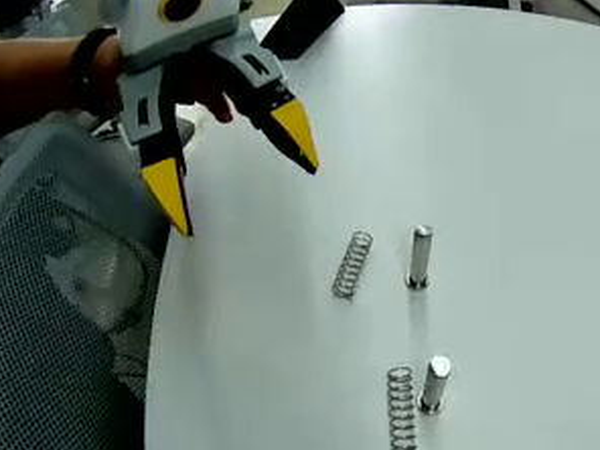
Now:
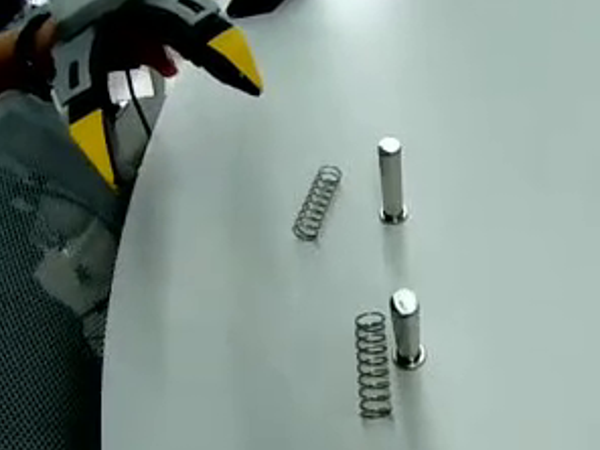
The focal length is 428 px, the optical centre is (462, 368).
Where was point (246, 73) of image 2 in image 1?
[305, 152]
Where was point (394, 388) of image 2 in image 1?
[418, 429]
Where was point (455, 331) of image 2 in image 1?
[468, 385]
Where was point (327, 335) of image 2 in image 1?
[359, 382]
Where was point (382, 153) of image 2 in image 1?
[417, 234]
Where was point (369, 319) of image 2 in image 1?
[400, 372]
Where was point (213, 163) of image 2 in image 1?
[252, 212]
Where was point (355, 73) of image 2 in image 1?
[381, 137]
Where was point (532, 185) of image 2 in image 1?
[534, 259]
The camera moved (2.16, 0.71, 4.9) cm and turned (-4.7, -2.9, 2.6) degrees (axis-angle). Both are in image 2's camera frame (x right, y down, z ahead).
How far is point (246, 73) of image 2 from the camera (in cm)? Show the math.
Same point in image 1: (305, 152)
Lens distortion: too large to triangulate
Depth ~ 15.4 cm
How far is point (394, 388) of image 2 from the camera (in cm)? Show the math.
Same point in image 1: (418, 429)
Lens distortion: small
Without the rotation = (418, 429) rotated by (4.7, 2.9, -2.6) degrees = (442, 395)
Disparity in x = 442 - 394 = 48 px
Pixels from centre = 442 - 462 = -20 px
Depth = (focal length * move right - pixels from centre * move ahead) / disparity = (428 * 2.16 - (-20) * 4.9) / 48 = (924.48 - (-98)) / 48 = 1022.48 / 48 = 21.3 cm
